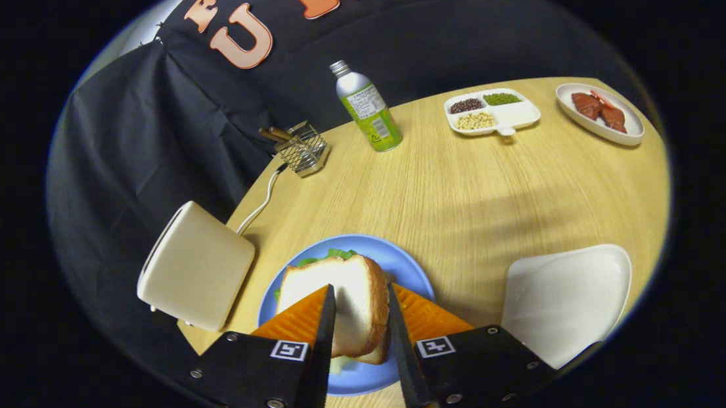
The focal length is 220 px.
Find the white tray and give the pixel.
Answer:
(566, 299)

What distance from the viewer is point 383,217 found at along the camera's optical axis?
0.909 feet

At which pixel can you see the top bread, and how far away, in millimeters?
(359, 319), 116 millimeters

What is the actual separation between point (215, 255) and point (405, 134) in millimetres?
419

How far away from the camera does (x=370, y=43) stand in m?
0.423

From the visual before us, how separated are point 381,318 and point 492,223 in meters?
0.151

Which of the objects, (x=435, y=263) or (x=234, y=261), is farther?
(x=234, y=261)

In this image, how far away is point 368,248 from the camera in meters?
0.224

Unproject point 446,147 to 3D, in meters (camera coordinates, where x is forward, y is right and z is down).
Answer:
(0.303, 0.128, -0.099)

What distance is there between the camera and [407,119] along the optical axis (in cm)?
43.3

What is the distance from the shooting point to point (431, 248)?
8.28 inches

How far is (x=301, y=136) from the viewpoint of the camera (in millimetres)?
449

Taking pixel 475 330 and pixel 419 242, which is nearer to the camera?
pixel 475 330

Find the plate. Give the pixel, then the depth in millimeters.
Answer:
(406, 262), 183 millimeters

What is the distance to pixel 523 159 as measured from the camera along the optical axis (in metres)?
0.208

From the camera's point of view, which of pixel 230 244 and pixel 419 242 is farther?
pixel 230 244

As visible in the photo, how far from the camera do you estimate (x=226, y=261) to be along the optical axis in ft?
0.960

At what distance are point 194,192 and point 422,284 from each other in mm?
995

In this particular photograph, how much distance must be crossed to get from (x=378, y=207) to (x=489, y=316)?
0.686 feet

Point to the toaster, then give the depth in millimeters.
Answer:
(194, 274), 235 millimeters

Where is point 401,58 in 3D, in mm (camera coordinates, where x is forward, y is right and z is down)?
(444, 107, -444)

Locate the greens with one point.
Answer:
[330,253]
